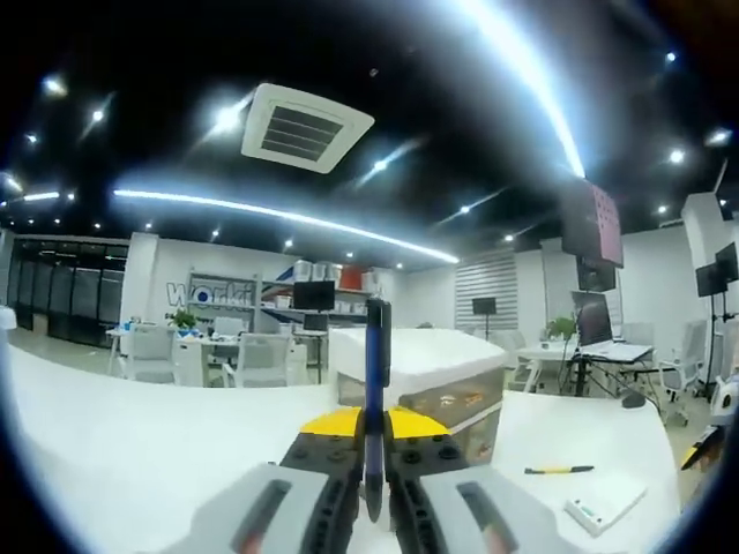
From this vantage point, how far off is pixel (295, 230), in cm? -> 427.2 cm
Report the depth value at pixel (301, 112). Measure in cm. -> 136.5 cm
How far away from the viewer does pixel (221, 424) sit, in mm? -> 441 mm
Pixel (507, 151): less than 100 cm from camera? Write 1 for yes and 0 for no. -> 0
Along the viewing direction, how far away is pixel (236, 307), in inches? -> 169.0 in
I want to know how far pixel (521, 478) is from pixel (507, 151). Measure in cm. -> 285.8 cm
